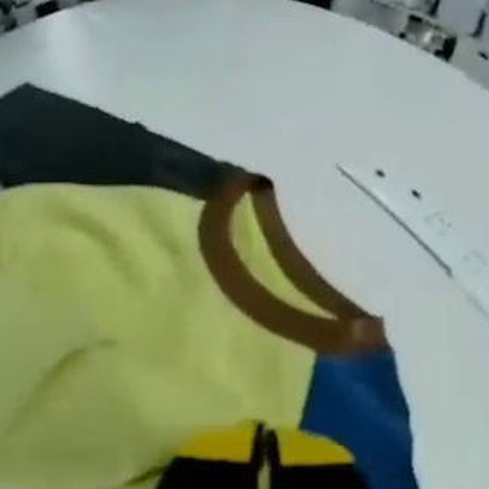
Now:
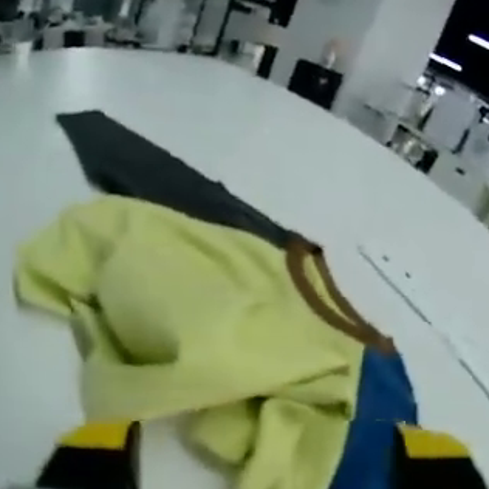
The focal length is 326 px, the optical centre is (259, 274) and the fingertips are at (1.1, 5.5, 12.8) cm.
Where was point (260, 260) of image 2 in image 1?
[162, 229]
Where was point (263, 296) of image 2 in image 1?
[155, 291]
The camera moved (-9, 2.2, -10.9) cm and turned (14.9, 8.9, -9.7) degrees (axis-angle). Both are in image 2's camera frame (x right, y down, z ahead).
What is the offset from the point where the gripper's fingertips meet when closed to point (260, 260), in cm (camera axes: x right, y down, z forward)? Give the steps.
In image 1: (162, 229)
Lens distortion: small
Without the rotation = (162, 229) rotated by (-14.9, -8.9, 9.7) degrees = (107, 293)
Disparity in x = 107 - 260 = -153 px
Pixels from centre = 107 - 259 = -152 px
Depth = (focal length * move right - pixels from centre * move ahead) / disparity = (326 * (-9) - (-152) * (-10.9)) / (-153) = (-2934 - 1656.8) / (-153) = -4590.8 / (-153) = 30.0 cm
Right of the camera = (x - centre x) * depth / focal length = (260 - 259) * 30.0 / 326 = 0.1 cm
Down from the camera = (y - centre y) * depth / focal length = (260 - 274) * 30.0 / 326 = -1.3 cm
From the fingertips = (right, down, depth) - fingertips = (0.1, -1.3, 30.0) - (1.1, 5.5, 12.8) = (-1.0, -6.8, 17.2) cm
If I closed now, would that point be between the fingertips? no
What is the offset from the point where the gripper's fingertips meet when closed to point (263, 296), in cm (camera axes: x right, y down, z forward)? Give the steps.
In image 1: (155, 291)
Lens distortion: small
Without the rotation = (155, 291) rotated by (-14.9, -8.9, 9.7) degrees = (80, 358)
Disparity in x = 80 - 263 = -183 px
Pixels from centre = 80 - 259 = -179 px
Depth = (focal length * move right - pixels from centre * move ahead) / disparity = (326 * (-9) - (-179) * (-10.9)) / (-183) = (-2934 - 1951.1) / (-183) = -4885.1 / (-183) = 26.7 cm
Right of the camera = (x - centre x) * depth / focal length = (263 - 259) * 26.7 / 326 = 0.3 cm
Down from the camera = (y - centre y) * depth / focal length = (296 - 274) * 26.7 / 326 = 1.8 cm
From the fingertips = (right, down, depth) - fingertips = (0.3, 1.8, 26.7) - (1.1, 5.5, 12.8) = (-0.8, -3.7, 13.9) cm
If I closed now, would that point be between the fingertips? no
